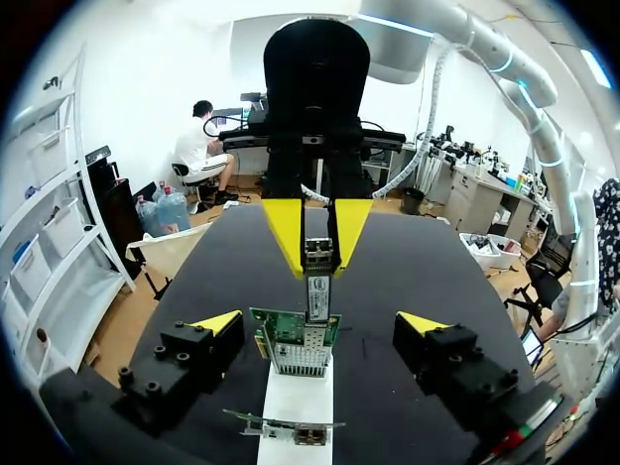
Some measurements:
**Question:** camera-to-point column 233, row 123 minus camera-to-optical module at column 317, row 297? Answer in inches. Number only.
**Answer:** 90.7

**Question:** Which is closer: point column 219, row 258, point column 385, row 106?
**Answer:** point column 219, row 258

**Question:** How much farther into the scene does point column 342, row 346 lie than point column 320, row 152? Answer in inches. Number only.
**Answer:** 3.9

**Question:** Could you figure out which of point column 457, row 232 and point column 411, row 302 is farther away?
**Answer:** point column 457, row 232

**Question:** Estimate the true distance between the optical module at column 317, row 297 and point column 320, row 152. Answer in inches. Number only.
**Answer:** 4.3

